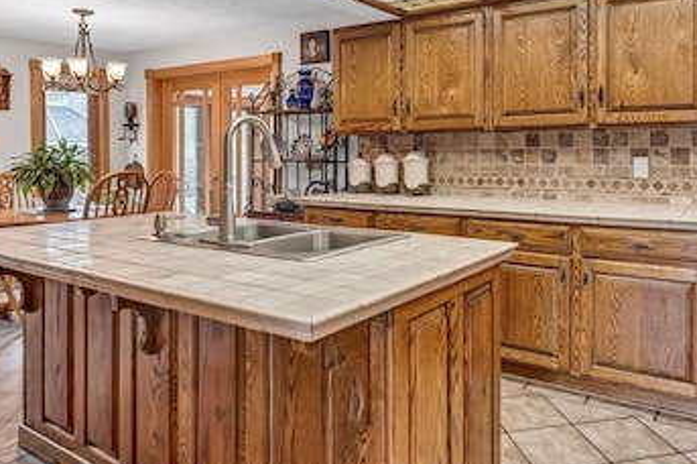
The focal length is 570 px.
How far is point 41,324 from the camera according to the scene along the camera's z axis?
7.66ft

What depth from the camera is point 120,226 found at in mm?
2495

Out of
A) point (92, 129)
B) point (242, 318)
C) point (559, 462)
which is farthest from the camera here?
point (92, 129)

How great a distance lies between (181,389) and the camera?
1804mm

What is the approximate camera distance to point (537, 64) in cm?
307

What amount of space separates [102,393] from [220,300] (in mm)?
1073

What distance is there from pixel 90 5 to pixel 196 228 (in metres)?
2.66

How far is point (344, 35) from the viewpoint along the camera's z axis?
12.6 ft

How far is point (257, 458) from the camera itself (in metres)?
1.63

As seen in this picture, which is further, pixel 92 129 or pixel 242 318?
pixel 92 129

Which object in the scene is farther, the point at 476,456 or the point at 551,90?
the point at 551,90

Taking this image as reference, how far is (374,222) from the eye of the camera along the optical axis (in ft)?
11.3

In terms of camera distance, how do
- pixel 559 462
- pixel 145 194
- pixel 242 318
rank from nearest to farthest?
pixel 242 318
pixel 559 462
pixel 145 194

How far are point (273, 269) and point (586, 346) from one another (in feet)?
6.10

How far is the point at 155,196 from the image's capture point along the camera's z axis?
428 centimetres

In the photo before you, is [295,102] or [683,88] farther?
[295,102]

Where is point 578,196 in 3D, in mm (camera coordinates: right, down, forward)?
(1380, -217, 3290)

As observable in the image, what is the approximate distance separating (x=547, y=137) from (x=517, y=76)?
47 centimetres

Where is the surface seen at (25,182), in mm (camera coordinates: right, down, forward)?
(-2159, -364, 4087)

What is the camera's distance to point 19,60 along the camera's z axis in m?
5.31

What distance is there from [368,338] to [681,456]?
1.68 m

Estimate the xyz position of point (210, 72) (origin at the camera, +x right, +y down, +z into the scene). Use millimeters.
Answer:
(-1246, -1481, 5244)

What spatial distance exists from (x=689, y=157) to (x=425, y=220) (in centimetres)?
148
